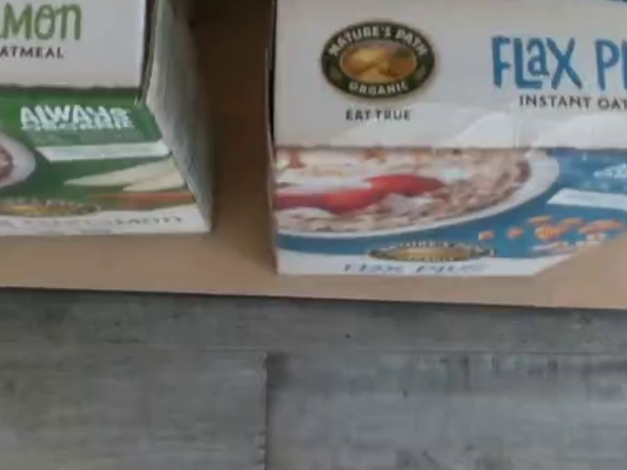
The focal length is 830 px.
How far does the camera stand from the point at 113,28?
216 millimetres

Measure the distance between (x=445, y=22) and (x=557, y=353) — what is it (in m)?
0.317

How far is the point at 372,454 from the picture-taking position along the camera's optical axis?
47.7 centimetres

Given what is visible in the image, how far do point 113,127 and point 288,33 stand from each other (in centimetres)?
5.5

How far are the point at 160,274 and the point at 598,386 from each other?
10.28 inches

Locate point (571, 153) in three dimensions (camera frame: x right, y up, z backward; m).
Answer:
(0.066, 0.021, -0.214)

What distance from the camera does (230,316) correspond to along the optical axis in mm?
486

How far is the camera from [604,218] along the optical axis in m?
0.275

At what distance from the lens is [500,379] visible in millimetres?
484

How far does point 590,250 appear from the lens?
419 millimetres

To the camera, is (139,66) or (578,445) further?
(578,445)

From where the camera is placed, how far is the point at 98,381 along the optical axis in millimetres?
480

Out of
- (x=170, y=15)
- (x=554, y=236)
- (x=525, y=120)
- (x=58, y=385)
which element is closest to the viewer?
(x=525, y=120)

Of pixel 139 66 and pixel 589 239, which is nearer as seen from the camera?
pixel 139 66

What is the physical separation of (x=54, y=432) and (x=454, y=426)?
0.751ft

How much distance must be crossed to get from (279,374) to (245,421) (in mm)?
32

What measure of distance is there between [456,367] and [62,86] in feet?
1.083

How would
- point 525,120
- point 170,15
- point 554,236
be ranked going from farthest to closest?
point 554,236 → point 170,15 → point 525,120

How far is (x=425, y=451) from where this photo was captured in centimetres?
47.8

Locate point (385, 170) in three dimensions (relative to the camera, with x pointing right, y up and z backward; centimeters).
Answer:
(1.9, 1.7, -22.4)

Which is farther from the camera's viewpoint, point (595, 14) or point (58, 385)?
point (58, 385)

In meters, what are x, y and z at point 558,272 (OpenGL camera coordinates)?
(0.123, -0.019, -0.418)

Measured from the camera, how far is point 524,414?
1.581ft
